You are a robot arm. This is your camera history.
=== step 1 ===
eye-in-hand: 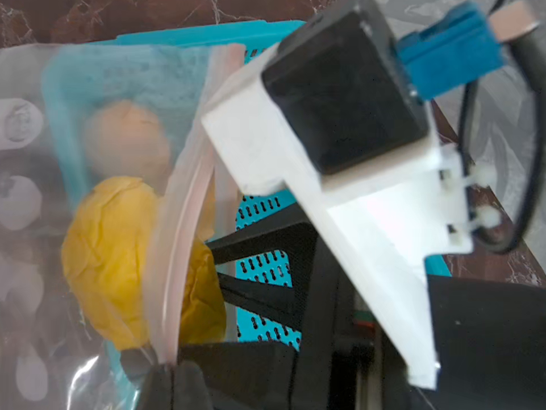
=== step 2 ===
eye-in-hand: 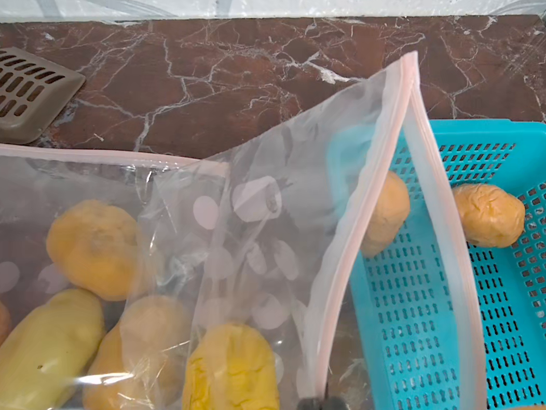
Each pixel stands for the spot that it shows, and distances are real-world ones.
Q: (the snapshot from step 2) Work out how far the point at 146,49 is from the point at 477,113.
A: Roughly 44.4 cm
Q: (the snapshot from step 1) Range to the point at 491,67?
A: Roughly 9.5 cm
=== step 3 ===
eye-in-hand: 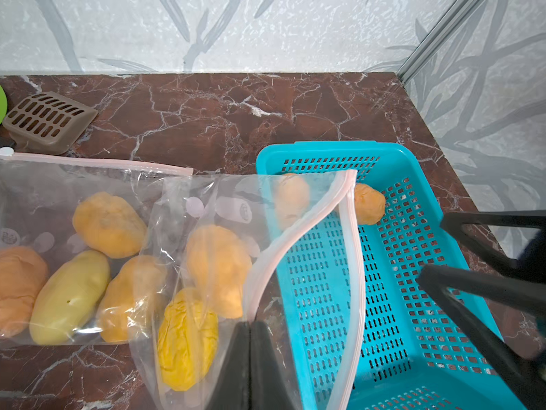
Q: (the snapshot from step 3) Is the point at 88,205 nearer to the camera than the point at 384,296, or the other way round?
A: The point at 88,205
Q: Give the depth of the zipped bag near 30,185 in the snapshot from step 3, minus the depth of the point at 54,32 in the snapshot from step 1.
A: -6.2 cm
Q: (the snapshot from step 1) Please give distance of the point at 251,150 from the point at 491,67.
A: Roughly 5.3 cm
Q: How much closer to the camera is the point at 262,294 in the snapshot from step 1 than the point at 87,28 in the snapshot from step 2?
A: 25.6 cm
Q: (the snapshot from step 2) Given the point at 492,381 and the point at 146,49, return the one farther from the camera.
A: The point at 146,49
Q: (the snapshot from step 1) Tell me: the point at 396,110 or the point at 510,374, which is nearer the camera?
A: The point at 396,110
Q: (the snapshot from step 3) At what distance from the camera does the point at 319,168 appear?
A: Roughly 36.3 cm
